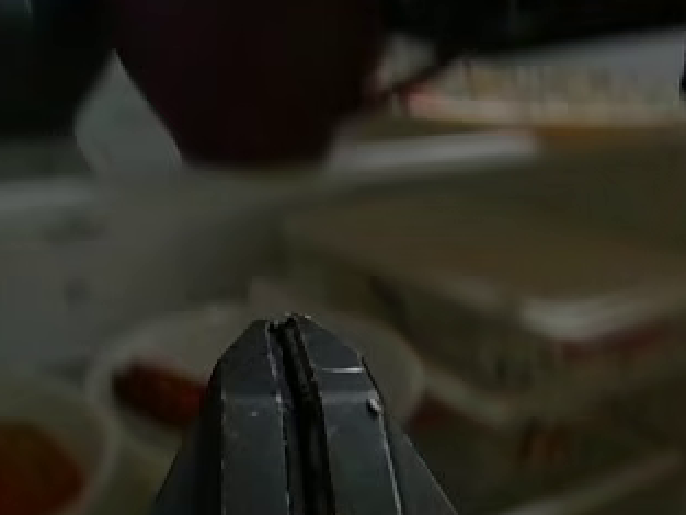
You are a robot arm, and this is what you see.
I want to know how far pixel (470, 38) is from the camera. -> The camera is 21.2 cm from pixel (470, 38).
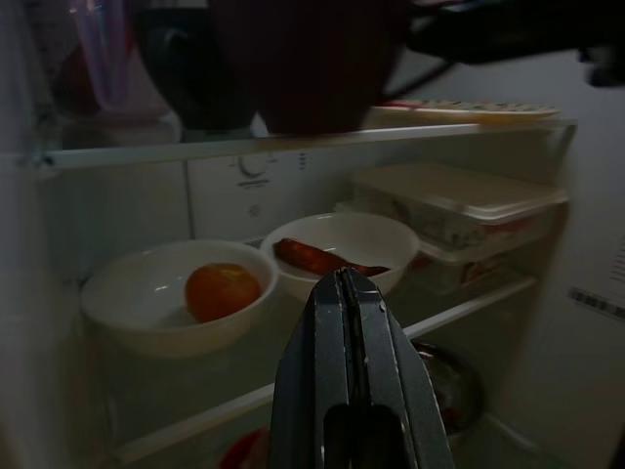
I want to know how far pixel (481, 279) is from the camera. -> The camera is 42.9 cm from pixel (481, 279).
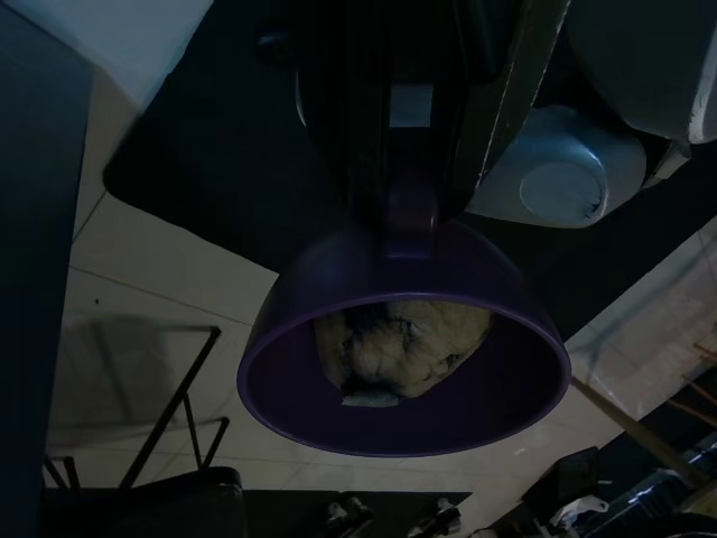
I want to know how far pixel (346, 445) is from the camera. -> The camera is 15.2 cm from pixel (346, 445).
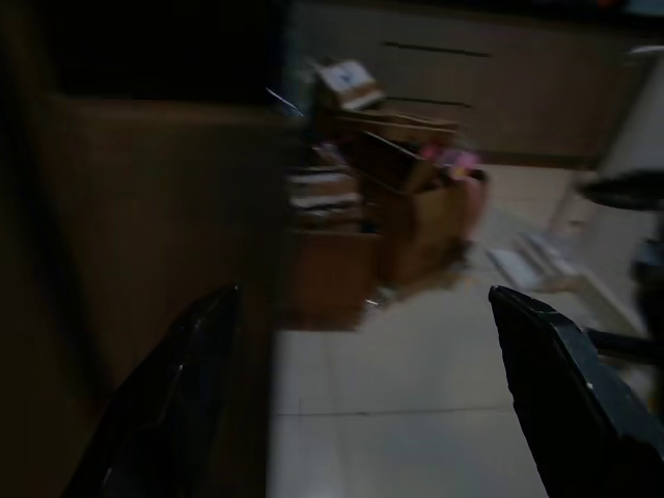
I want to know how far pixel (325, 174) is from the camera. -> The camera is 101.3 cm from pixel (325, 174).
